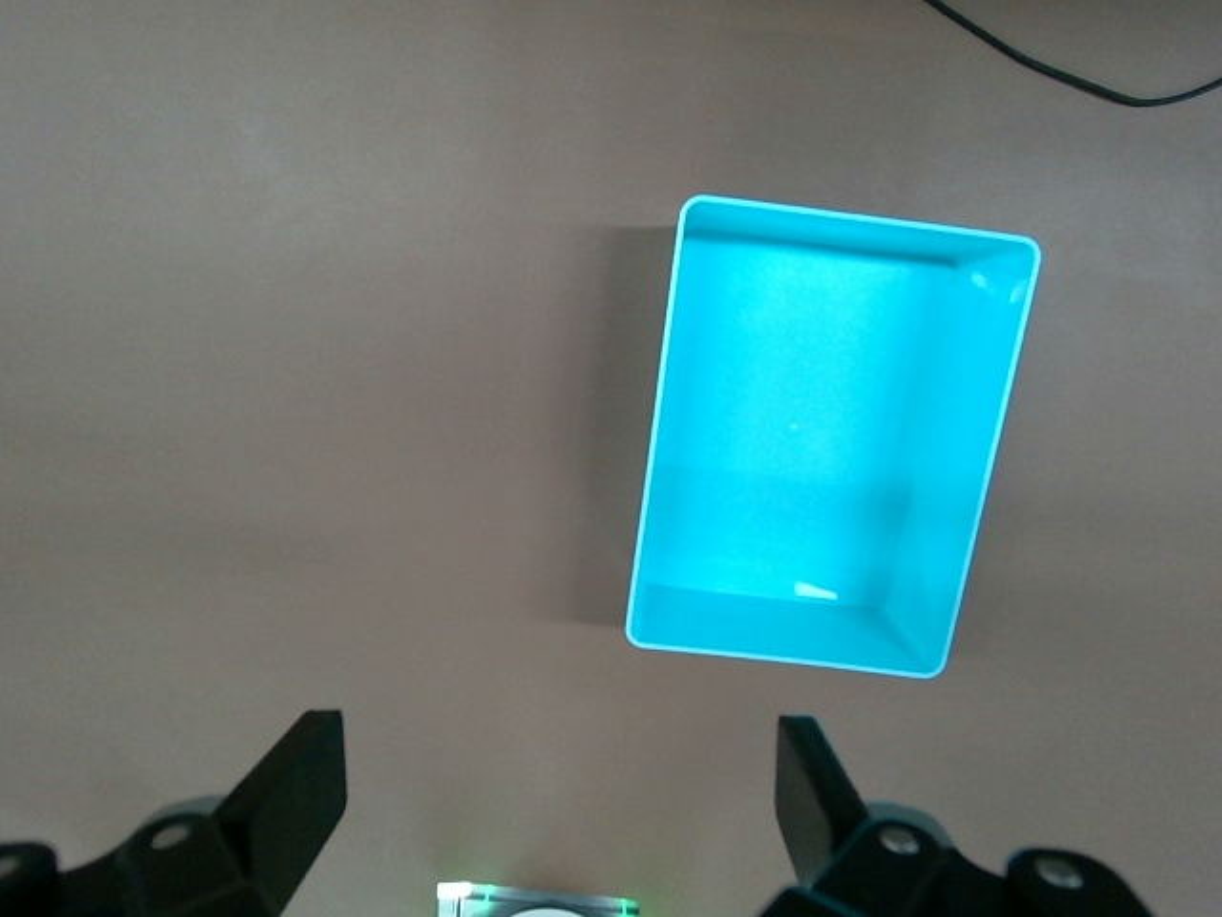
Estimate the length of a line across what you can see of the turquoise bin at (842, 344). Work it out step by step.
Physical size ~ 25.2 cm
Edge pixels: (654, 418), (991, 462)
Apparent size = sqrt((991 - 654)**2 + (462 - 418)**2) = 340 px
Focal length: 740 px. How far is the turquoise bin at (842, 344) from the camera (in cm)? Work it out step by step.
Depth = focal length * physical size / apparent size = 740 * 25.2 / 340 = 54.8 cm
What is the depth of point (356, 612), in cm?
65.2
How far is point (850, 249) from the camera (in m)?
0.575
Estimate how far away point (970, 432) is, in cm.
53.3
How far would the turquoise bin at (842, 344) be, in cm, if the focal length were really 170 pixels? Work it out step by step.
Depth = focal length * physical size / apparent size = 170 * 25.2 / 340 = 12.6 cm
